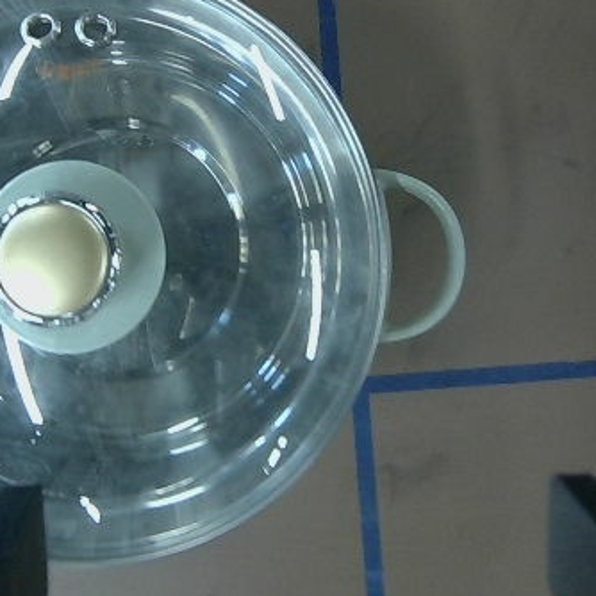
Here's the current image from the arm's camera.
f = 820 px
Question: Estimate the sideways and vertical offset of the lid seen at x=88, y=245 from the gripper's line of sight.
1) 5.9 cm to the left, then 3.0 cm up
2) 5.9 cm to the right, then 3.0 cm down
3) 5.9 cm to the right, then 3.0 cm up
4) 5.9 cm to the left, then 3.0 cm down
Answer: 1

Question: If the hand keeps moving straight where it points, how far until the fingertips are level with the lid seen at x=88, y=245?
1) 11.6 cm
2) 7.7 cm
Answer: 1

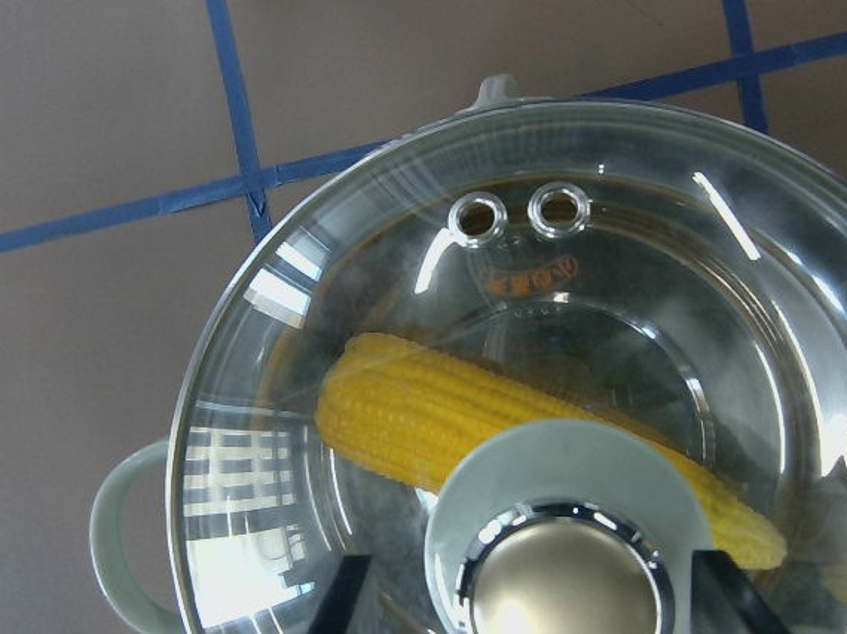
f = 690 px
Question: Estimate the sideways and vertical offset of the lid seen at x=434, y=248 from the gripper's line of sight.
1) 2.8 cm to the left, then 7.8 cm up
2) 2.8 cm to the right, then 7.8 cm up
3) 2.8 cm to the right, then 7.8 cm down
4) 2.8 cm to the left, then 7.8 cm down
Answer: 1

Question: If the hand keeps moving straight where it points, how far until the fingertips are level with the lid seen at x=434, y=248?
1) 8.7 cm
2) 3.9 cm
3) 5.9 cm
Answer: 1

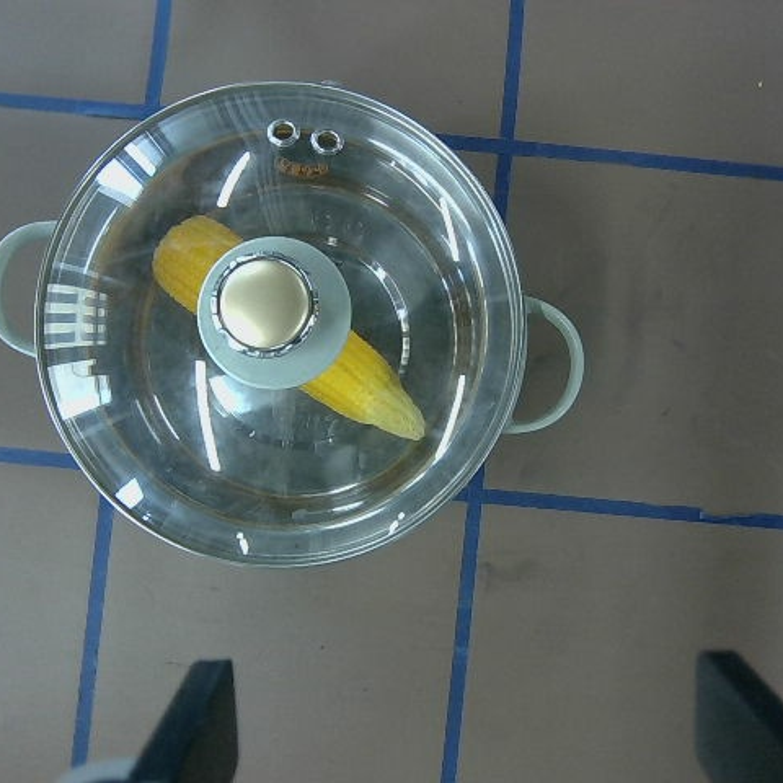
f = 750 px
Question: If the hand keeps moving straight where it points, how far until the fingertips are level with the lid seen at x=221, y=455?
1) 28.7 cm
2) 52.9 cm
3) 97.6 cm
Answer: 1

